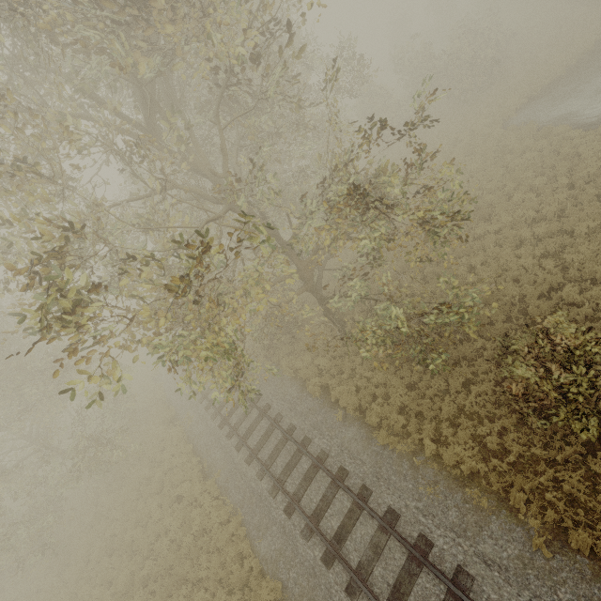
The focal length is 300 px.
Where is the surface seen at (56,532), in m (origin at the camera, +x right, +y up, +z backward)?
(-15.27, -14.56, -18.83)

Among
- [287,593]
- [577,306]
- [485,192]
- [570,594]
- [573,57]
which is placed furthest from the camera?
[573,57]

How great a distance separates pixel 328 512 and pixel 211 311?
8394 mm

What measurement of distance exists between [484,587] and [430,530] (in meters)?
1.47

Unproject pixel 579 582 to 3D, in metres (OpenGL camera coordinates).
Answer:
(5.98, -6.04, -6.43)

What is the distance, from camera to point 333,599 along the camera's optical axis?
27.8 ft

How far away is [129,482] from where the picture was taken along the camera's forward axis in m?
17.6

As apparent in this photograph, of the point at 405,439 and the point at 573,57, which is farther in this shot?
the point at 573,57

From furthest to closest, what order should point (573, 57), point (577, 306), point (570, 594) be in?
1. point (573, 57)
2. point (577, 306)
3. point (570, 594)

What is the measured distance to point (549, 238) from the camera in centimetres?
1220

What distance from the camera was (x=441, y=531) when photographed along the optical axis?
8.09 m

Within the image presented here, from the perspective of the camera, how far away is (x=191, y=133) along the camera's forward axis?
9922 mm

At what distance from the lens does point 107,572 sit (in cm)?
1438

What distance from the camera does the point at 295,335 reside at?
711 inches

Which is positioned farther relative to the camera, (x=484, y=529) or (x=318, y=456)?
(x=318, y=456)

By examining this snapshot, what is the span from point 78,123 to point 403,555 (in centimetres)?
1356

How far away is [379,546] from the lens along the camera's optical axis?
8.57 meters

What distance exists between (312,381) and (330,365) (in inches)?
50.4

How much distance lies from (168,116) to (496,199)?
15.6m

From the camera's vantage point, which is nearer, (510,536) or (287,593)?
(510,536)

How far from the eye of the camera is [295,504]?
10.5 meters
